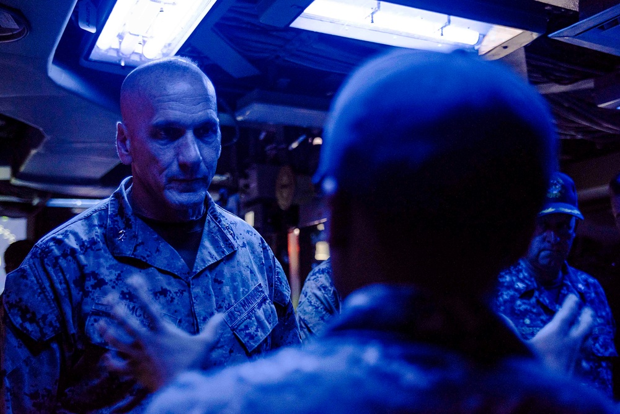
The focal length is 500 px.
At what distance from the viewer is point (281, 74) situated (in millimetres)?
3980

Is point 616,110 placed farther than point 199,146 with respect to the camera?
Yes

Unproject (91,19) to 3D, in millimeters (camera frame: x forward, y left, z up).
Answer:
(2652, 1155, 989)

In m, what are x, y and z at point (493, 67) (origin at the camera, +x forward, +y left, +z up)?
(0.68, -0.25, 0.19)

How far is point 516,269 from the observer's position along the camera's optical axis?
2744mm

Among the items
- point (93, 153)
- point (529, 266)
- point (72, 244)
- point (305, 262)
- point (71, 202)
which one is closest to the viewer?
point (72, 244)

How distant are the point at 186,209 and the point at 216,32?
1.65m

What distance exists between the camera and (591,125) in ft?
14.6

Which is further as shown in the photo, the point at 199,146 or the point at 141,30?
the point at 141,30

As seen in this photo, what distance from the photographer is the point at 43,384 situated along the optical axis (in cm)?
143

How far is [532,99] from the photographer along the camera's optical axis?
2.21 ft

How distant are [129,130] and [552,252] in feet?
7.38

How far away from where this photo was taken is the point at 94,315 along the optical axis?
153cm

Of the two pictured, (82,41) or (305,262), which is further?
(305,262)

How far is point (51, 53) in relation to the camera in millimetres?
3088

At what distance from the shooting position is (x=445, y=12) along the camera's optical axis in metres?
2.47

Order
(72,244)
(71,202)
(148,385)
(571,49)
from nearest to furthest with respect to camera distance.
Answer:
(148,385) < (72,244) < (571,49) < (71,202)

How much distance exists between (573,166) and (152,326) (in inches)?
249

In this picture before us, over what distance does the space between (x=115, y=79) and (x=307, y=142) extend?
2.92 m

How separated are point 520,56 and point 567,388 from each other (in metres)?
2.88

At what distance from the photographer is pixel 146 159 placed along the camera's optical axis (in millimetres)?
1749

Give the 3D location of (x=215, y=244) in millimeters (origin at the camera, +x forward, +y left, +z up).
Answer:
(1811, 341, -134)

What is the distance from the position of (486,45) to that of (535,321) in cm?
152
